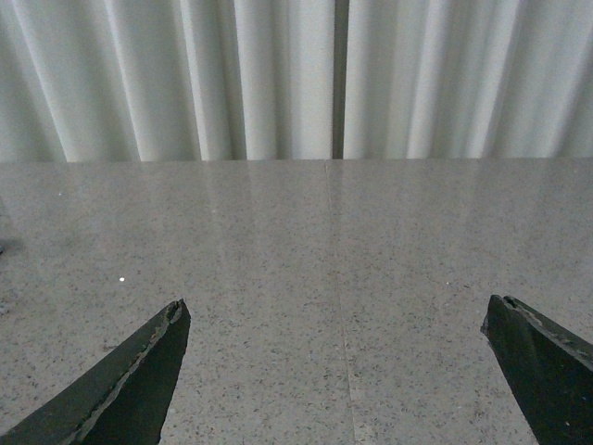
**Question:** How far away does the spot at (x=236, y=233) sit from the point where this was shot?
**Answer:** approx. 444 mm

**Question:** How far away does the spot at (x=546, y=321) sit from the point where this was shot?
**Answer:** approx. 86 mm

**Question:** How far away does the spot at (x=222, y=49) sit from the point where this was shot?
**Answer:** approx. 606 mm

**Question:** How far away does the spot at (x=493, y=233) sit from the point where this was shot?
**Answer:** approx. 442 mm

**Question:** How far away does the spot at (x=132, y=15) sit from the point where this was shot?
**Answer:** approx. 558 mm

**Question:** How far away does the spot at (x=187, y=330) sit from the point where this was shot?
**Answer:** approx. 102 mm

